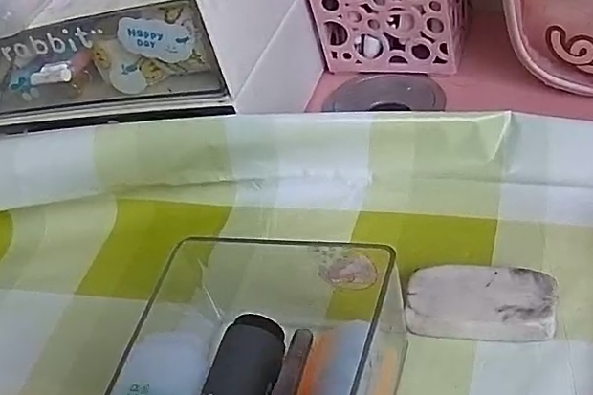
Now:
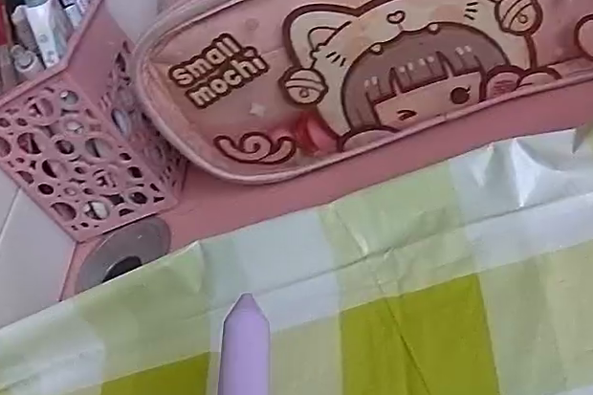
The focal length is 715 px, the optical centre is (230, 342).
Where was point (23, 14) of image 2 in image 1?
out of view
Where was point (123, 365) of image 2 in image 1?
[387, 202]
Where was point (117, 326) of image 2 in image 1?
[392, 160]
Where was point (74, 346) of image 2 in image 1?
[336, 163]
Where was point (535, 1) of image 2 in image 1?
out of view
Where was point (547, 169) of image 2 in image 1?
out of view
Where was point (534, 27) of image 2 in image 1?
out of view
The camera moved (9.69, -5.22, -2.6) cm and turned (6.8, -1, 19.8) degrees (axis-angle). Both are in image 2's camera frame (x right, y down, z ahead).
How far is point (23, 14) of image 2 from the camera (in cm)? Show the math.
In image 1: out of view, so can't triangulate
Depth by eye ≈ 28.3 cm
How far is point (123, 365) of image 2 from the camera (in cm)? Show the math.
In image 1: (387, 202)
Lens distortion: small
Without the rotation = (387, 202) rotated by (-6.8, 1, -19.8) degrees = (355, 241)
Disparity in x = 355 - 123 = 232 px
Pixels from centre = 355 - 230 = 125 px
Depth = (focal length · move right - pixels from centre · move ahead) / disparity = (715 · 9.69 - 125 · (-2.6)) / 232 = (6928.35 - (-325)) / 232 = 7253.35 / 232 = 31.3 cm
